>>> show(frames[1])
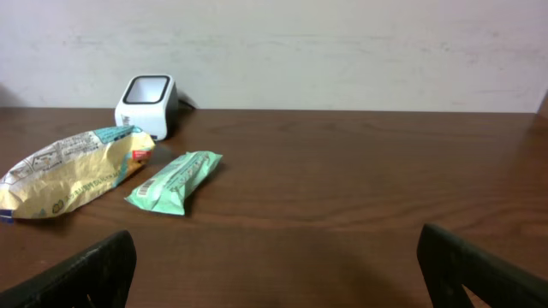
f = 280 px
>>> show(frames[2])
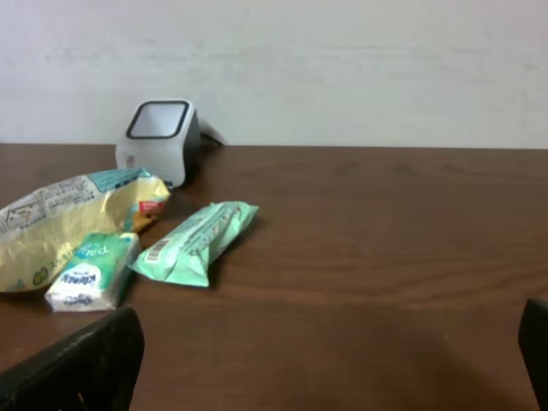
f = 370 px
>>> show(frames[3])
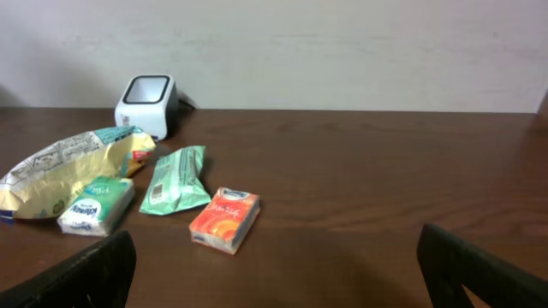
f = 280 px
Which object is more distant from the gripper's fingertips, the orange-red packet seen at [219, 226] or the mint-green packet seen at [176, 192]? mint-green packet
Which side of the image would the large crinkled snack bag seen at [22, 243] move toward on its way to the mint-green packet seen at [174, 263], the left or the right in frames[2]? right
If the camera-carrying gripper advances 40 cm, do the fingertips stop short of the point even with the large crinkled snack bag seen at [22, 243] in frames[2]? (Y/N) N
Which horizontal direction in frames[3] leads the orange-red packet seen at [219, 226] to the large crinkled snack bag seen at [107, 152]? left
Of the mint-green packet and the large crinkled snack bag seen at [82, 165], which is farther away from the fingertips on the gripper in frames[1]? large crinkled snack bag
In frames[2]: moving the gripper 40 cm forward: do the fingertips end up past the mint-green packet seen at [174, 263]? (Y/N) Y
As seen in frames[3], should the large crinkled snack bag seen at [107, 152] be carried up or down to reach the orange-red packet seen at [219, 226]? down
